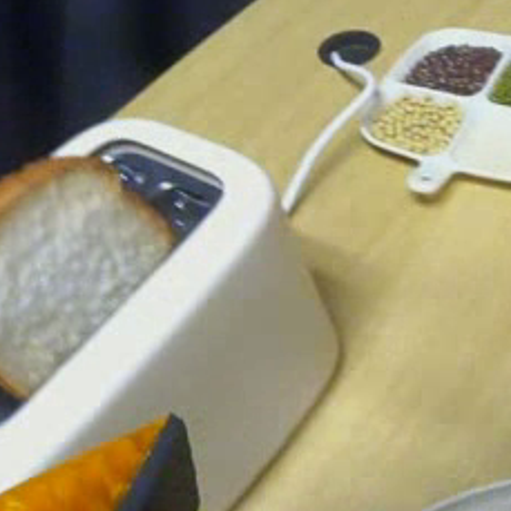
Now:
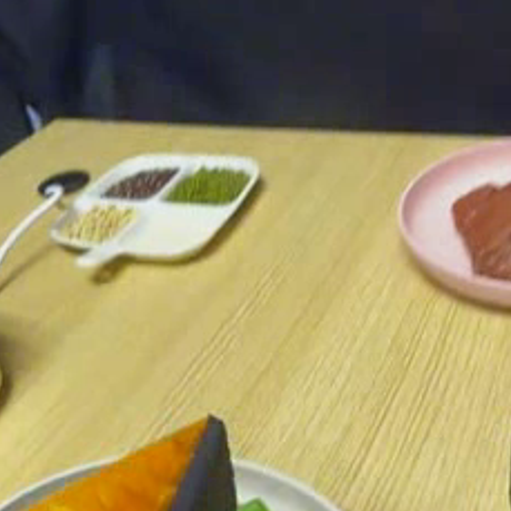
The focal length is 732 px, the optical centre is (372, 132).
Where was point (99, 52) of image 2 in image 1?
out of view
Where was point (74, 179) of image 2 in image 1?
[358, 44]
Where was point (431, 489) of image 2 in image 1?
out of view
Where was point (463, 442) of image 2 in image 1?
out of view
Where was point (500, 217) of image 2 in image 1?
out of view
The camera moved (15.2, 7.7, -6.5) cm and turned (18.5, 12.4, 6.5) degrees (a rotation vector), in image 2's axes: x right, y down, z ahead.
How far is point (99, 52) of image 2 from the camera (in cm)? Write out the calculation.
Same point in image 1: out of view, so can't triangulate
Estimated depth ~ 102.6 cm
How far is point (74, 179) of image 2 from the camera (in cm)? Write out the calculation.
Same point in image 1: (358, 44)
Lens distortion: too large to triangulate
Estimated depth ~ 65.4 cm
